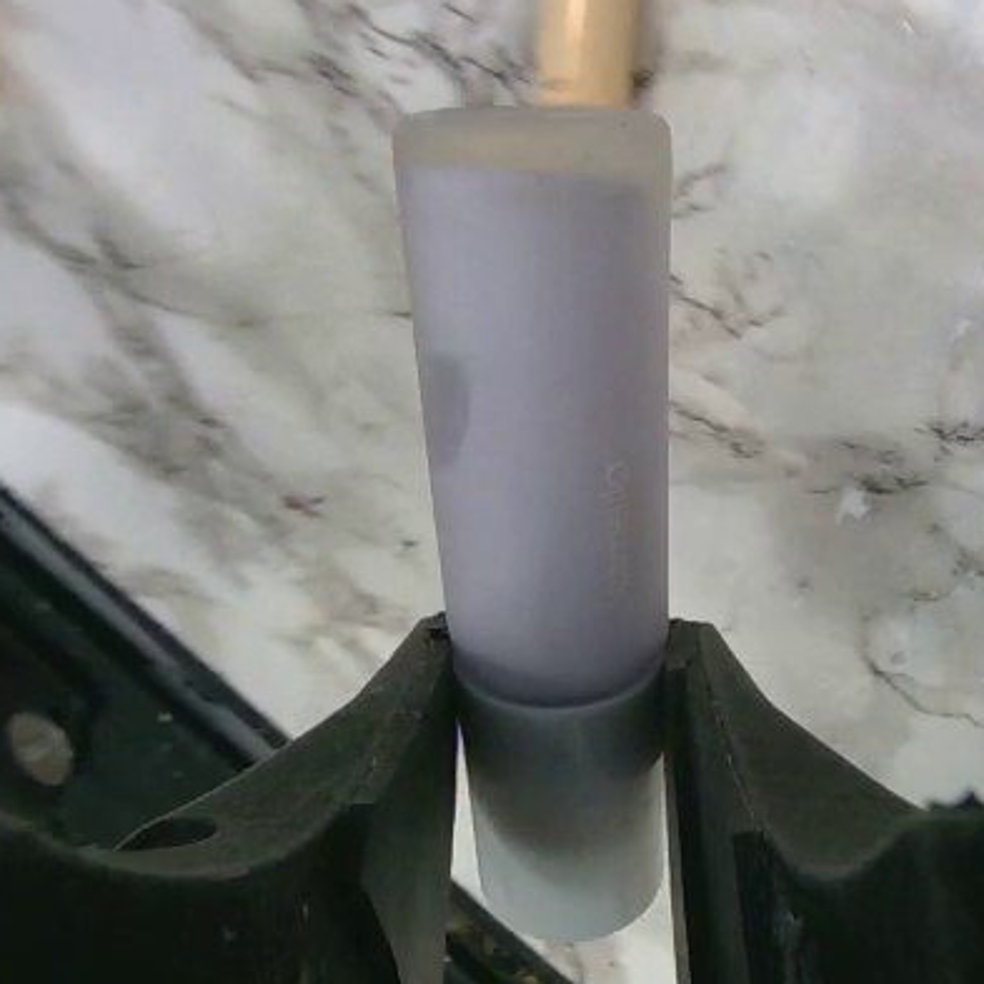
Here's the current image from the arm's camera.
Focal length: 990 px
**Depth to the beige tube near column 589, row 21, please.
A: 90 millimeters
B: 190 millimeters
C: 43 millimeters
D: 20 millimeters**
B

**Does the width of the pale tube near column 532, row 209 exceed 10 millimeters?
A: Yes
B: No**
A

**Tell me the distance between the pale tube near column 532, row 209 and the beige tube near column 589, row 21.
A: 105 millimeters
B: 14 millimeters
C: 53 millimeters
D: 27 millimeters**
A

